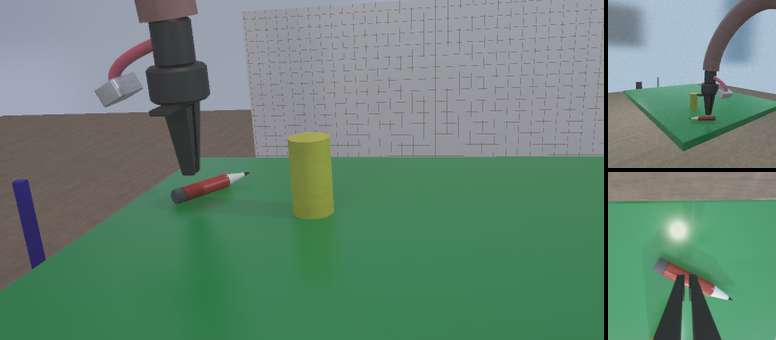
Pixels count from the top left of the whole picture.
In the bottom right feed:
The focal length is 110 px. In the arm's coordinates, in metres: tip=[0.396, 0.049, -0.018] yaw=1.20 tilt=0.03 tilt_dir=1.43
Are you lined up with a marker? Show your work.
Marker: at (674, 270)
Where the gripper would land: (686, 266)
Gap right in the picture: about -0.012 m
Gap up in the picture: about 0.004 m
Picture right, in the arm's axes = (cos(yaw), sin(yaw)) = (cos(1.20), sin(1.20)) = (0.362, 0.932)
Picture up, in the arm's axes = (-sin(yaw), cos(yaw)) = (-0.932, 0.362)
Move = gap right * picture right + gap up * picture up = -0.012 * (0.362, 0.932) + 0.004 * (-0.932, 0.362) = (-0.008, -0.010) m
Target = tip + move = (0.396, 0.049) + (-0.008, -0.010) = (0.388, 0.039) m
Length of the move = sqrt((-0.008)^2 + (-0.010)^2) = 0.013 m
Lined up (within 0.02 m)? 0.013 < 0.02, so yes
